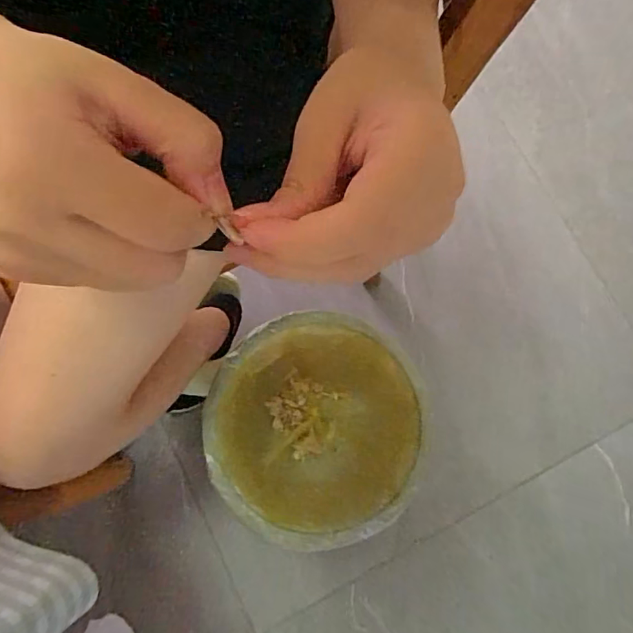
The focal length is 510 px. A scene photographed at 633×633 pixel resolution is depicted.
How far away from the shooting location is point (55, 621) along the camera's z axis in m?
0.373

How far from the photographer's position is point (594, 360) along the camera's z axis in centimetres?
95.5

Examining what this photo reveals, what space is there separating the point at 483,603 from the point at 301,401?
442mm

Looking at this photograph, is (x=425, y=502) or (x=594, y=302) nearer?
(x=425, y=502)

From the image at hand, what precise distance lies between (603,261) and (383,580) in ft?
2.401

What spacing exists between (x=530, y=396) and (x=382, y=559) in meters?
0.402

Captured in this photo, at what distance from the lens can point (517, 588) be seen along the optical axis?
2.810 ft

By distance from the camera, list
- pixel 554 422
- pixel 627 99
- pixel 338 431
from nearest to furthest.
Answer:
pixel 338 431, pixel 554 422, pixel 627 99

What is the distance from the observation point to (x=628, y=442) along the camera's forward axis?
95.1 centimetres

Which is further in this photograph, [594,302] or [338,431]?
[594,302]

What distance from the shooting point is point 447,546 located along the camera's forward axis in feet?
2.830

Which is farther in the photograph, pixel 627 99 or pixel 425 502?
pixel 627 99

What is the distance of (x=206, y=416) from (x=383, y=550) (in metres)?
0.447

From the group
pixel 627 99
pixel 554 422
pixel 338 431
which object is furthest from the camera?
pixel 627 99

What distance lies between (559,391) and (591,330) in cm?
13.6

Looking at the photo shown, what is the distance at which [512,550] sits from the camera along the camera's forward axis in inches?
34.39

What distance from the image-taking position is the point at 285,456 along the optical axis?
829mm

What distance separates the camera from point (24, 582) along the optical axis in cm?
37.5

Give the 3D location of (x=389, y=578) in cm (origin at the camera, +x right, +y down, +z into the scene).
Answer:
(12.1, 42.5, 84.8)

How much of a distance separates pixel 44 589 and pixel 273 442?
46.5 centimetres

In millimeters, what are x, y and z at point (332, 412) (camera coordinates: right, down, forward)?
(29, 156, 845)

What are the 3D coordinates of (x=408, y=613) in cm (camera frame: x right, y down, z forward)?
(15.0, 47.3, 83.3)

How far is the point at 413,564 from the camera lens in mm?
853
